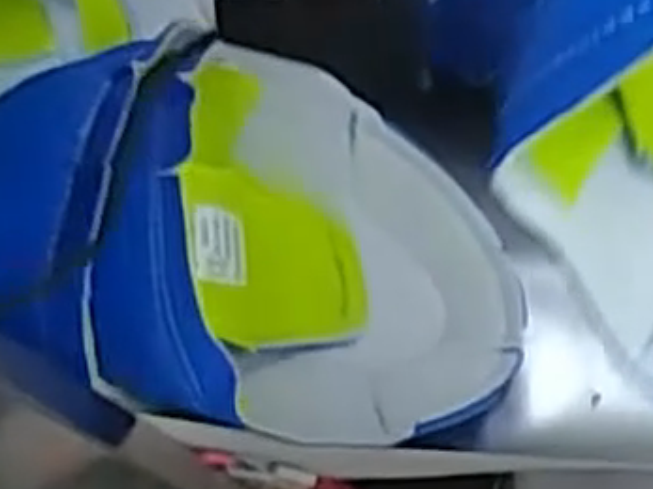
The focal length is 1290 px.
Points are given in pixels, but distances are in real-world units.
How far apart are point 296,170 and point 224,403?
0.138 meters

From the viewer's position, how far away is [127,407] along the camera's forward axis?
0.499 m

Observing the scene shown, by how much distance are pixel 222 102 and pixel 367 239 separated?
0.092 meters

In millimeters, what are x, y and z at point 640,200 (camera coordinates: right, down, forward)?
(88, -13, 356)

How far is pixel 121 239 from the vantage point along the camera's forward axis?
1.626 ft

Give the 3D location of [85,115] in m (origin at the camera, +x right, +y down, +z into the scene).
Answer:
(-0.090, -0.049, 0.529)

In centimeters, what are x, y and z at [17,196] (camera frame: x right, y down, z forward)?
(-11.3, -1.7, 51.8)

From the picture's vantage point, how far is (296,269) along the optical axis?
567 mm

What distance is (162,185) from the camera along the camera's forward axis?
0.499 m

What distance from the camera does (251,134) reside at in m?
0.588

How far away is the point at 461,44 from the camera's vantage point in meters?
0.639

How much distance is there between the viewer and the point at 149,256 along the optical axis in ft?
1.627

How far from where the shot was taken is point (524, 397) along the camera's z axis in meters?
0.590

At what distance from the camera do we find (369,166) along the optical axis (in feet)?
1.976
